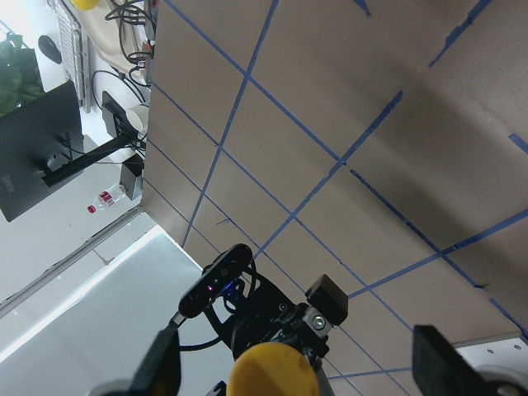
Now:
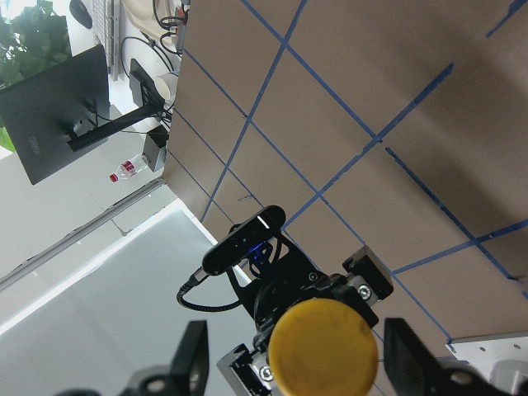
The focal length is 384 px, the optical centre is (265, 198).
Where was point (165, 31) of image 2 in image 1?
[133, 66]
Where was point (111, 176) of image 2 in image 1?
[89, 208]
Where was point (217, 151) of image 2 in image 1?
[192, 178]
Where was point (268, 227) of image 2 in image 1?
moved
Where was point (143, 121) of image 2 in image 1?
[118, 151]
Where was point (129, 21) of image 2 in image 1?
[98, 55]
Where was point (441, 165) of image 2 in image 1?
[402, 184]
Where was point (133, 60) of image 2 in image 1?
[104, 93]
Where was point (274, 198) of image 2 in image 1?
[251, 221]
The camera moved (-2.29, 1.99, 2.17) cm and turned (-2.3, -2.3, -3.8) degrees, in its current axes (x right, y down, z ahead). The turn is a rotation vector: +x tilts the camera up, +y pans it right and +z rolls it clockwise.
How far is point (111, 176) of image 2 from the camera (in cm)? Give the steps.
Match in image 1: (89, 208)
Lens distortion: small
With the camera's turn undone = (89, 208) rotated by (2.3, 2.3, 3.8) degrees = (107, 182)
Parallax in y = 182 − 176 = 6 px, too small to triangulate
Estimated depth ≈ 154.1 cm
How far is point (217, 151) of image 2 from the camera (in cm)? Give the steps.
Match in image 1: (192, 178)
Lens distortion: small
With the camera's turn undone = (192, 178) rotated by (2.3, 2.3, 3.8) degrees = (210, 158)
Parallax in x = 210 − 217 = -7 px, too small to triangulate
Estimated depth ≈ 109.4 cm
